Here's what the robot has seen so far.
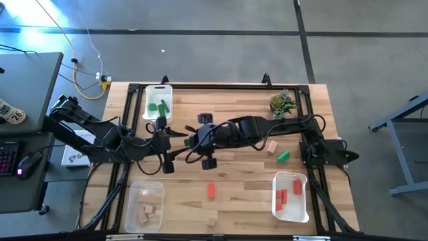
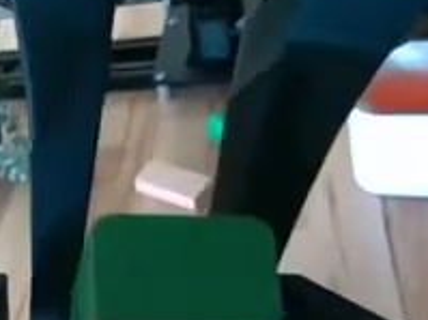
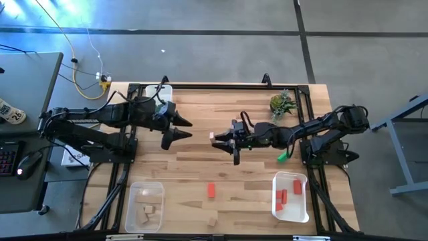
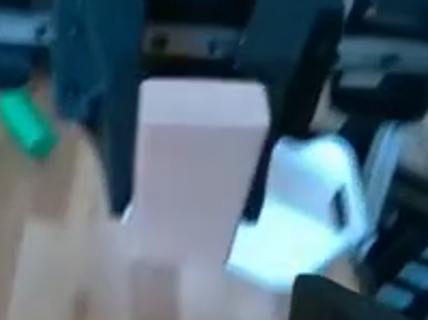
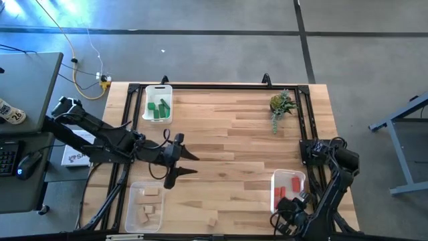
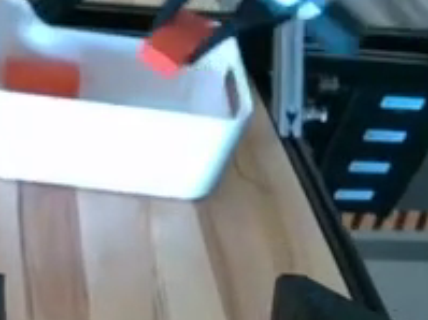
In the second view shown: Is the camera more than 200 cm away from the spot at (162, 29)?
no
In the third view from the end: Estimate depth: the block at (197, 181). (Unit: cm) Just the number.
18
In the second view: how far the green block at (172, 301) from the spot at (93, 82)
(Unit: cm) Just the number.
4
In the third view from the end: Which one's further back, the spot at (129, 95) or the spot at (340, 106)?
spot at (340, 106)
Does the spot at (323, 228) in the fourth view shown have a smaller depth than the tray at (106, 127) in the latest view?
no
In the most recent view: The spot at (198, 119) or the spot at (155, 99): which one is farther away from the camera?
spot at (155, 99)
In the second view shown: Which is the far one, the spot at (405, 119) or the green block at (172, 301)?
spot at (405, 119)
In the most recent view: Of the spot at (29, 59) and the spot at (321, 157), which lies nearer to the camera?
spot at (29, 59)
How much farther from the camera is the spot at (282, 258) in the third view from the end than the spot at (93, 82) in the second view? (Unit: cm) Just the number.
48
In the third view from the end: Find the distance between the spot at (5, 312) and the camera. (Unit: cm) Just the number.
45
